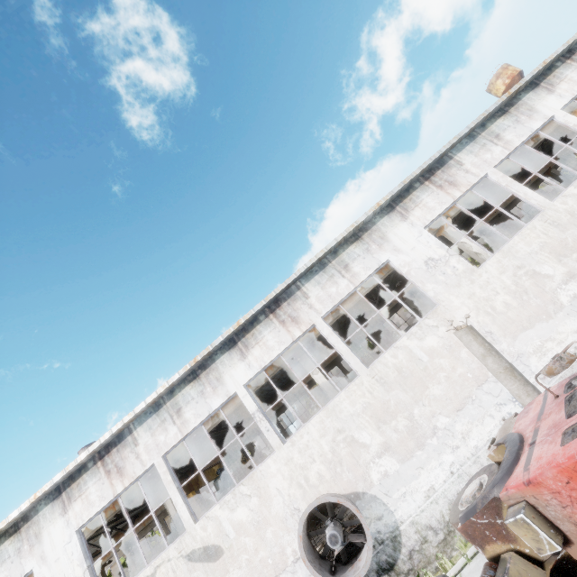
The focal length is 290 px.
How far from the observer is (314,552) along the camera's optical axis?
9258mm

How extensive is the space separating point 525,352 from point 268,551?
10.8 metres

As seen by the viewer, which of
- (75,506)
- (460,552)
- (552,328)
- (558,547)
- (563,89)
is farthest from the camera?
(563,89)

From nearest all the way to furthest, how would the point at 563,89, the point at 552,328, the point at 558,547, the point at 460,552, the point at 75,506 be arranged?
the point at 558,547
the point at 460,552
the point at 552,328
the point at 75,506
the point at 563,89

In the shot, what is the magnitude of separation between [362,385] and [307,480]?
3737 mm

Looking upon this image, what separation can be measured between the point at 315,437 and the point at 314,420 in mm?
558

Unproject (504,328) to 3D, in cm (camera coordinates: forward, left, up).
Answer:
(1021, -764, -142)

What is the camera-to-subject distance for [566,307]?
1003cm

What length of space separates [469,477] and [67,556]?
569 inches

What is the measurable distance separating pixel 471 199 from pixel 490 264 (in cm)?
584

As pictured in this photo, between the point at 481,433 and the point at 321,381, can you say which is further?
the point at 321,381

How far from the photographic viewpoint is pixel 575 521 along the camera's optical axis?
3322mm

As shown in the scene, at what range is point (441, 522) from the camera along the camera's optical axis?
28.9 feet

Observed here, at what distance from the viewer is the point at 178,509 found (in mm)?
10398

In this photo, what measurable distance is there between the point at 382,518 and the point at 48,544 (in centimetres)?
1243

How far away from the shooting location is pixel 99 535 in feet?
79.0

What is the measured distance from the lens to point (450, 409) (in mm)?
9727

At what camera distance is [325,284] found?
1212 cm

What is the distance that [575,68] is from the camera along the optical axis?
13.1m

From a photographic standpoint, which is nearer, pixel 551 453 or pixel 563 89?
pixel 551 453

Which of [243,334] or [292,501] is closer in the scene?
[292,501]

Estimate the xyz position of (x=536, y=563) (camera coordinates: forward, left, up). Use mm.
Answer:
(3664, -3155, -3487)

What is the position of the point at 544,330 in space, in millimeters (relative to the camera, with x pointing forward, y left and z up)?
(9945, -8811, -1445)
